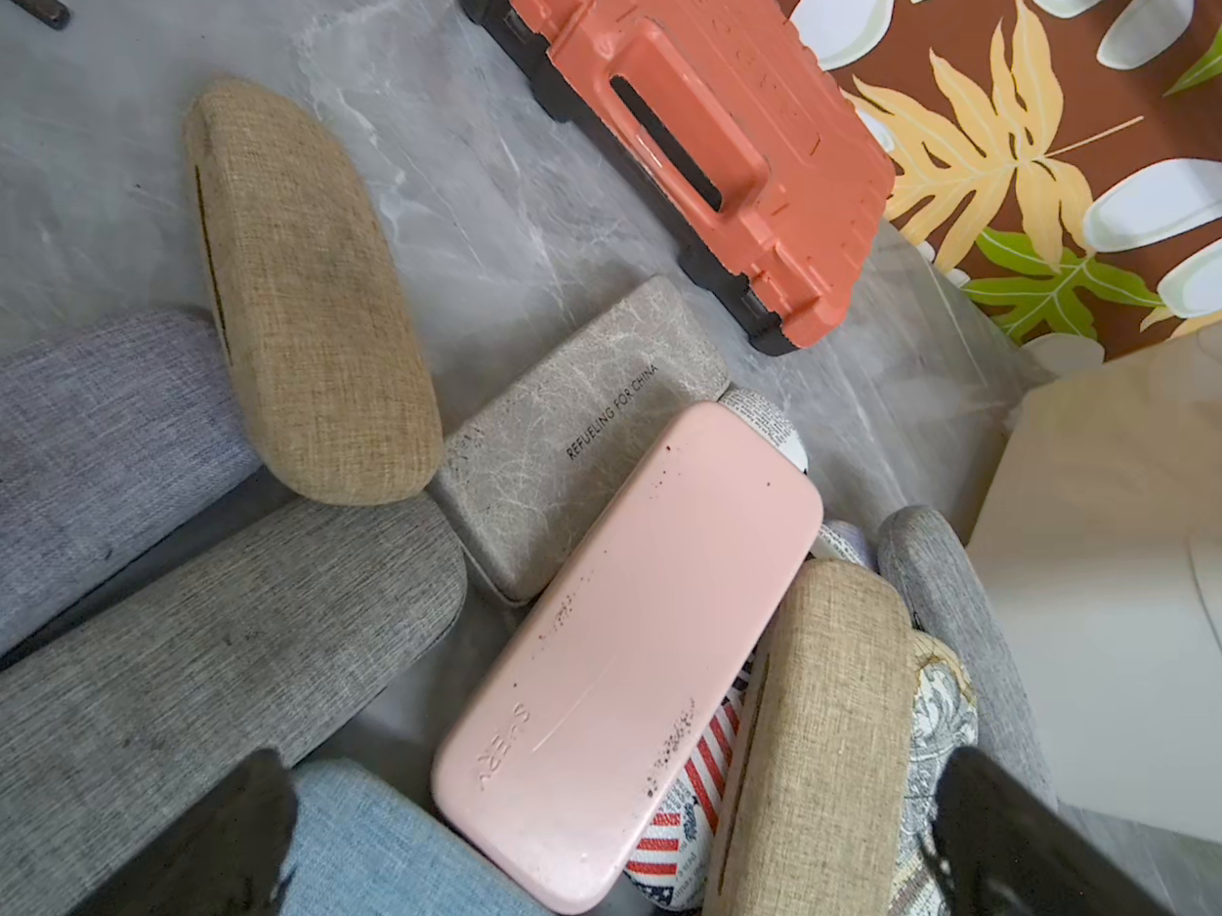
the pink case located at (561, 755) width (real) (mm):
70
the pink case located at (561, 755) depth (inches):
8
